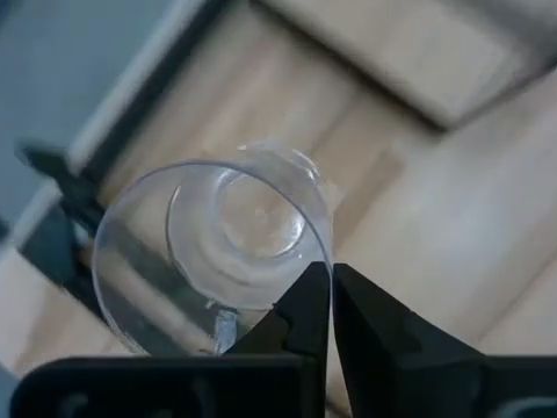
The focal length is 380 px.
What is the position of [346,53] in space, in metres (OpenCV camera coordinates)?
(0.052, -0.119, 0.286)

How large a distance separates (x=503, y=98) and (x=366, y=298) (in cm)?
30.4

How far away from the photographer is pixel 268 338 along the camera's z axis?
0.207ft

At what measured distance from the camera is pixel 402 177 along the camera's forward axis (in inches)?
12.57

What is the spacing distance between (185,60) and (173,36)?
22mm

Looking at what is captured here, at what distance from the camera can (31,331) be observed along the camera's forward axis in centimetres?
36.3

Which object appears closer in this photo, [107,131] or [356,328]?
[356,328]

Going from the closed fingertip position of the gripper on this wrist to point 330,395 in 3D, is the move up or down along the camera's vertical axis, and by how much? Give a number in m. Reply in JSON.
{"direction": "down", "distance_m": 0.145}

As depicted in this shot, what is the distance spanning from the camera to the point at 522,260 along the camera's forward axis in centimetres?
30.4

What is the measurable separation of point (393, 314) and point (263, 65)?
0.306 metres

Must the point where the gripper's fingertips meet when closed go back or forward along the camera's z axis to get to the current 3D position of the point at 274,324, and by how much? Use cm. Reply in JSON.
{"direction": "back", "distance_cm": 4.0}

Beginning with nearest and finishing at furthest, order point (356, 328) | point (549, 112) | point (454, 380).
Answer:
point (454, 380)
point (356, 328)
point (549, 112)

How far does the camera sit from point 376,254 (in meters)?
0.323

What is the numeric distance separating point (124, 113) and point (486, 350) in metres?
0.378

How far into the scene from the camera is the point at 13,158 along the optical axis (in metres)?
1.039

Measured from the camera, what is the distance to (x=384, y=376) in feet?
0.200

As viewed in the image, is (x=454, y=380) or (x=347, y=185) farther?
(x=347, y=185)

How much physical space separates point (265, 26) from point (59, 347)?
0.353 meters

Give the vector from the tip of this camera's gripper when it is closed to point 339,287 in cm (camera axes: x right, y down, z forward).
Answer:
(-0.1, -0.1, -2.0)

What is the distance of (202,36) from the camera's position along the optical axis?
0.342 meters

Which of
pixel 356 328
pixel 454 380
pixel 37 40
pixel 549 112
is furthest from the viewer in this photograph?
pixel 37 40

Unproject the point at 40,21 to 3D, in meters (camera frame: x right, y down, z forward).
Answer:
(-0.637, -0.501, 1.030)

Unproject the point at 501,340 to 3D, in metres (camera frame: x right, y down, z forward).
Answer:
(0.190, 0.112, 0.307)

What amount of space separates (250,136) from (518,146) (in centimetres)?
22.9

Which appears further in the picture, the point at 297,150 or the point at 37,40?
the point at 37,40

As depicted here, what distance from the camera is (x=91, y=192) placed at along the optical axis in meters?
0.350

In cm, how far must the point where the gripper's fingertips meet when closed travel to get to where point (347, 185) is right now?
22.6
